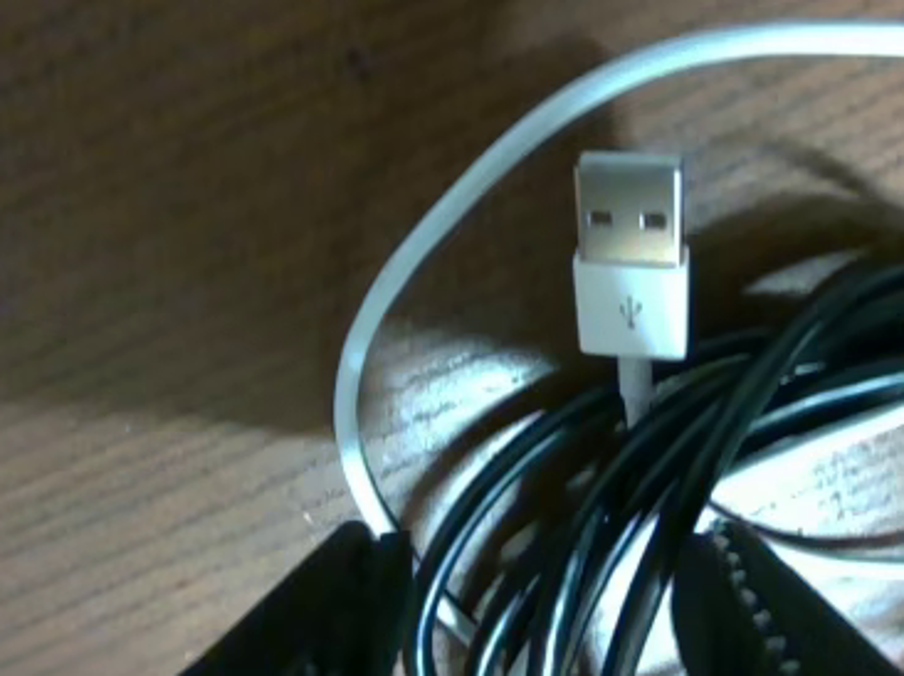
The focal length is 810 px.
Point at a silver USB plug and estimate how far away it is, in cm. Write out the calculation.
Location: (626, 183)
Edge pixels: (629, 154), (629, 262)
Apparent size = 262 - 154 = 108 px
Actual size: about 1.3 cm
Depth = focal length * actual size / apparent size = 810 * 1.3 / 108 = 9.8 cm
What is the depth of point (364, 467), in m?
0.113
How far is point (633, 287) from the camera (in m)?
0.096
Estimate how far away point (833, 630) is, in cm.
6.7
